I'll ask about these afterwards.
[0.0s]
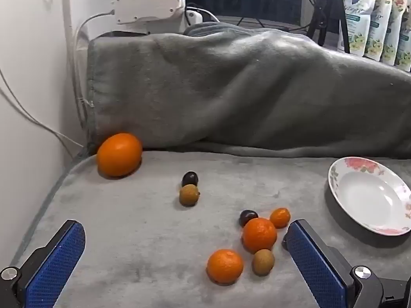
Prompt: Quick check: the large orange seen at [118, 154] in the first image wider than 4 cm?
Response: Yes

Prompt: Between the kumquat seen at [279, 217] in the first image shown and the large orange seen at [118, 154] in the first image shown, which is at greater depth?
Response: I'd go with the large orange.

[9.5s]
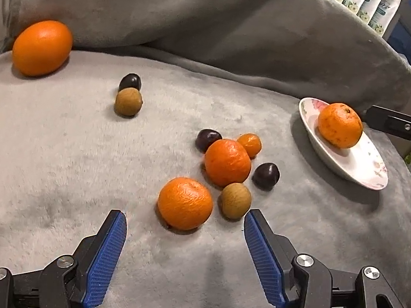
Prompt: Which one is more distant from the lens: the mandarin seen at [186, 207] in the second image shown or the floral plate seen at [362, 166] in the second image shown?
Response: The floral plate is farther.

